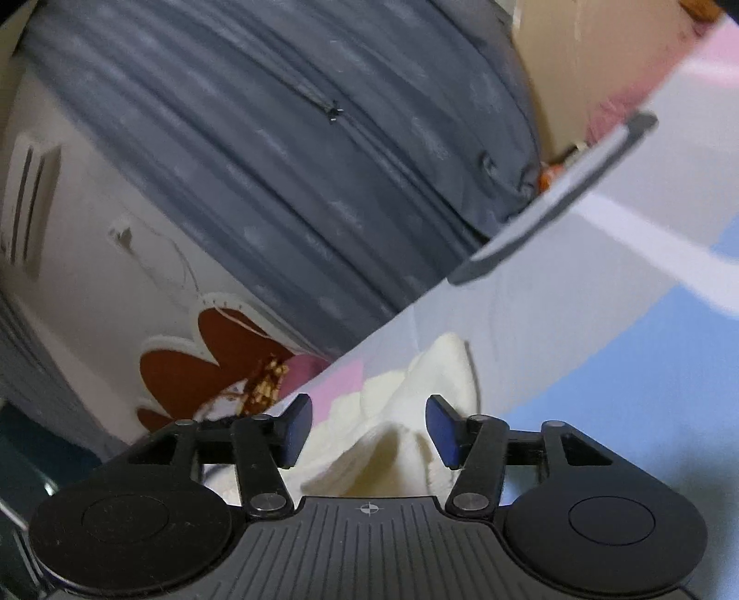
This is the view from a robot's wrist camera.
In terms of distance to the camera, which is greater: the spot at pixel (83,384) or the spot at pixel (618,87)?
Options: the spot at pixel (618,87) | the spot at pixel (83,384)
the spot at pixel (83,384)
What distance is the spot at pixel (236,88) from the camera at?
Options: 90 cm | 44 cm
90 cm
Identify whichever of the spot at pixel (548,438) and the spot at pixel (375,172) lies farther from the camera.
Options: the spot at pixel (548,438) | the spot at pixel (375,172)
the spot at pixel (375,172)
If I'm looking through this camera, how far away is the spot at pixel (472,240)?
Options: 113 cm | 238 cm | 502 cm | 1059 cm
113 cm
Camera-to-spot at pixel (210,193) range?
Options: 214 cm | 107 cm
107 cm
